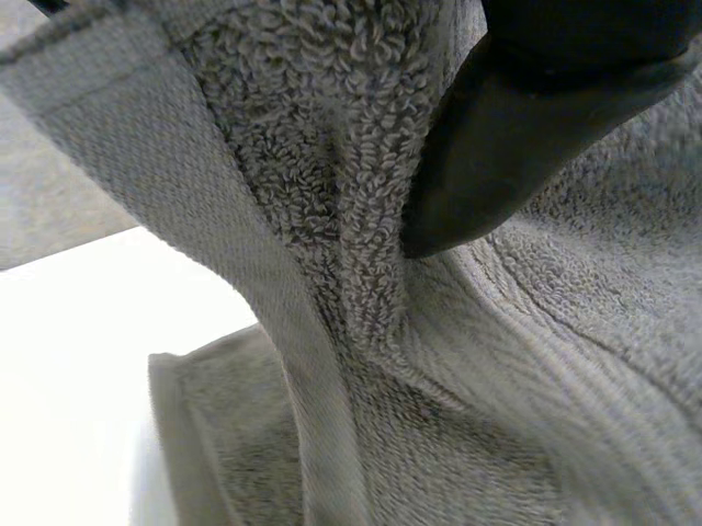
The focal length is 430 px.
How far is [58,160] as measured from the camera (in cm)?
50.8

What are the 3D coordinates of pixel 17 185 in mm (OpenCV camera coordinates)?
(-390, -95, 497)

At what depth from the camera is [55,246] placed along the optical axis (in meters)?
0.53

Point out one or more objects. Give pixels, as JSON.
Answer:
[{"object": "towel", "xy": [318, 219]}]

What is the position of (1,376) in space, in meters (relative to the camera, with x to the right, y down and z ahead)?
(-0.236, 0.074, 0.288)

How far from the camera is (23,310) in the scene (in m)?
0.38

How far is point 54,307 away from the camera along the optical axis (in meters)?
0.38

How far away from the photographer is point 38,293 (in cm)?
41.7

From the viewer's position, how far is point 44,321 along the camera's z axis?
355 millimetres

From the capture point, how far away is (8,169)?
489 mm

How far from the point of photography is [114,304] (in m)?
0.35
